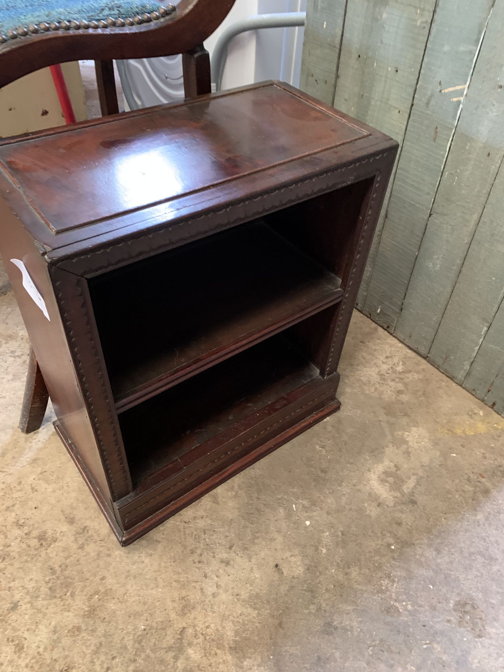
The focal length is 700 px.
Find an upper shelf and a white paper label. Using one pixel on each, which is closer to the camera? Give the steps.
Upper shelf: pixel (203, 306), depth: about 112.9 cm
White paper label: pixel (32, 287), depth: about 92.6 cm
Comparison: 92.6 < 112.9
Answer: white paper label
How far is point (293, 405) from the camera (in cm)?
129.6
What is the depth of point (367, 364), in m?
1.50
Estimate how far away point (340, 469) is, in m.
1.30
